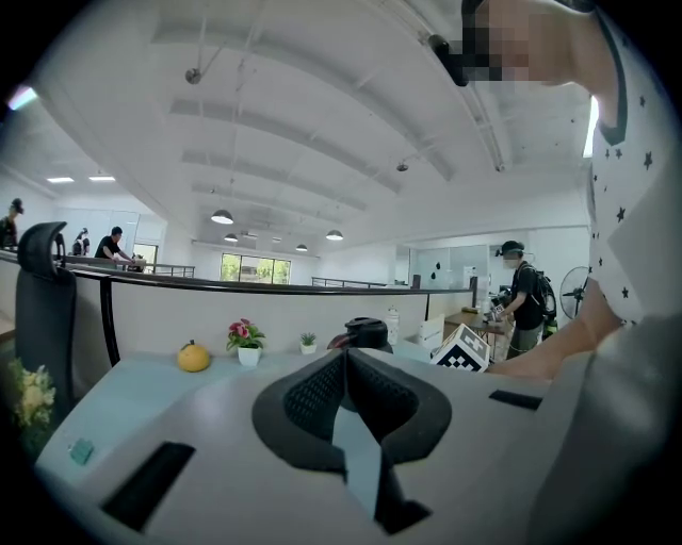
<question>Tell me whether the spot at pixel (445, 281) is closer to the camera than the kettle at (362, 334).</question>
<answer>Nope</answer>
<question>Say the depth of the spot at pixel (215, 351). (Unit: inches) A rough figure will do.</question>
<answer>~17 inches</answer>
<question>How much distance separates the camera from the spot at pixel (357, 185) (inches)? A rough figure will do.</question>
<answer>~163 inches</answer>
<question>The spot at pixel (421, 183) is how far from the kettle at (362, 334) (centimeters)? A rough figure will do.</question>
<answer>~469 centimeters</answer>
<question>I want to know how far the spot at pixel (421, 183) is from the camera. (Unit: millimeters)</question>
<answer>~3748 millimeters</answer>
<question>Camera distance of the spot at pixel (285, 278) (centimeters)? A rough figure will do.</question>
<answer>~555 centimeters</answer>
